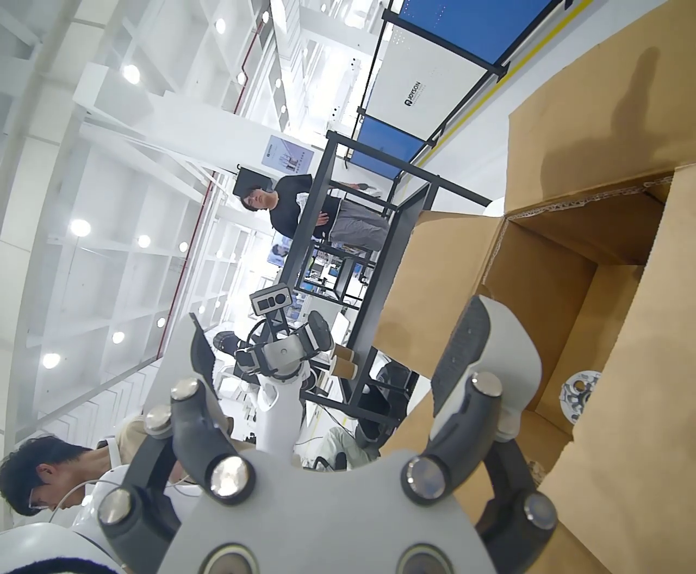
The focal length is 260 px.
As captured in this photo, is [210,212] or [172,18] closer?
[172,18]

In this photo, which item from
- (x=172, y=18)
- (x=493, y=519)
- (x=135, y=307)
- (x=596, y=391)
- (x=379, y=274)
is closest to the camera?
(x=493, y=519)

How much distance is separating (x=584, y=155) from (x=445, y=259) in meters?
0.18

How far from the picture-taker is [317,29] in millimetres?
4047

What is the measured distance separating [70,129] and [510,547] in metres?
4.63

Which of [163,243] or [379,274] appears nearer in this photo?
[379,274]

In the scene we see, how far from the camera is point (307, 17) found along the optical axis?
3995mm

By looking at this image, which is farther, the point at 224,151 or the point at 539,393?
the point at 224,151

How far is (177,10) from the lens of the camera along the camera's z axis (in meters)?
3.25

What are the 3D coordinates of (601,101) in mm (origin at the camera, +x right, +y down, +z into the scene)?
(210, -143, 183)

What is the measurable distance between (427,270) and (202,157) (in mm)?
3839

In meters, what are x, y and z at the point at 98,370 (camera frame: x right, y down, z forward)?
(-3.729, 1.402, 3.918)

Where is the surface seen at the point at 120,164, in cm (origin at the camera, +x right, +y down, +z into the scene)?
(-320.2, -171.8, 370.1)

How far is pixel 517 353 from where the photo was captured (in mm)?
74

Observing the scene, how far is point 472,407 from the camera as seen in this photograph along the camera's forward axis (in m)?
0.07

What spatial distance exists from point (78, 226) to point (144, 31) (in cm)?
266.0

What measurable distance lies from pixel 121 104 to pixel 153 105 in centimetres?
35.3

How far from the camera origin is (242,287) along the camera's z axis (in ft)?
18.45

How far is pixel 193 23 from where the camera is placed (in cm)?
350.5

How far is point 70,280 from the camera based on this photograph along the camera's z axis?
336.7 centimetres

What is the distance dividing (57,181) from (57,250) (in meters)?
0.86

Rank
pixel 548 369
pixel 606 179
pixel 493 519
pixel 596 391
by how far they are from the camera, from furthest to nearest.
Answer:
pixel 548 369 > pixel 606 179 > pixel 596 391 > pixel 493 519

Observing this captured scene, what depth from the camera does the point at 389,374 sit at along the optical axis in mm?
1420
